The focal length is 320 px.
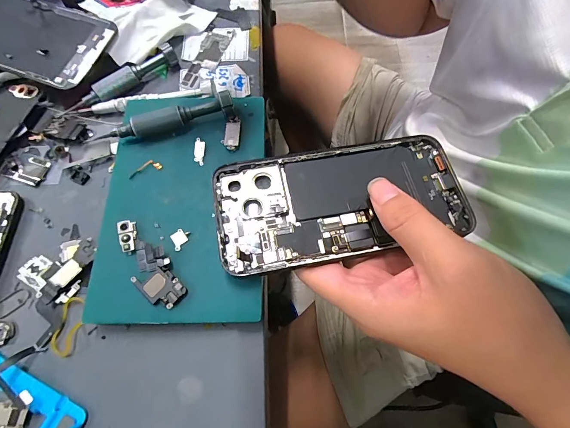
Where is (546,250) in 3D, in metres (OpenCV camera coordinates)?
(0.170, 0.024, 0.205)

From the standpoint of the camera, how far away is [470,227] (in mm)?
200

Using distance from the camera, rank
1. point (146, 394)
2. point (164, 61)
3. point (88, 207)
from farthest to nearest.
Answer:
point (164, 61) → point (88, 207) → point (146, 394)

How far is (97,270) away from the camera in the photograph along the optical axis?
0.200 metres

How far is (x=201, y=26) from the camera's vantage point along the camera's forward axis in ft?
0.966

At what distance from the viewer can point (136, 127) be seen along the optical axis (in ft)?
0.736

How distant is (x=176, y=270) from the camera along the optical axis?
197mm

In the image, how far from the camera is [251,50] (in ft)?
0.933

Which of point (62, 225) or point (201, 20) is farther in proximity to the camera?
point (201, 20)

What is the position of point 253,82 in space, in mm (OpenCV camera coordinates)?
(-27, -114, 274)

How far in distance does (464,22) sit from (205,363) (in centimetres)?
35.9

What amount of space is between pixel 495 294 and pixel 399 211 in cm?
5.7

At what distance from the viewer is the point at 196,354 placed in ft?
0.638

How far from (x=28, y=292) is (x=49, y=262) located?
0.022 metres

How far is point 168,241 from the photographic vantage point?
0.205m

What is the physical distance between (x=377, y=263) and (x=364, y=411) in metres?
0.298

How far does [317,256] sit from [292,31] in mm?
558

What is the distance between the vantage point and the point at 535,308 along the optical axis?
0.141 metres

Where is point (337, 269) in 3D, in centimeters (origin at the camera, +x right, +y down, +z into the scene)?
(3.1, 3.2, 18.6)

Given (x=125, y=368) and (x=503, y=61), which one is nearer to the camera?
(x=125, y=368)

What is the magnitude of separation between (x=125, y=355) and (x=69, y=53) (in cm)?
24.0

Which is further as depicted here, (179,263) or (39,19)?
(39,19)

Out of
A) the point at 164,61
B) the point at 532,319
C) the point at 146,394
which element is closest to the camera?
the point at 532,319
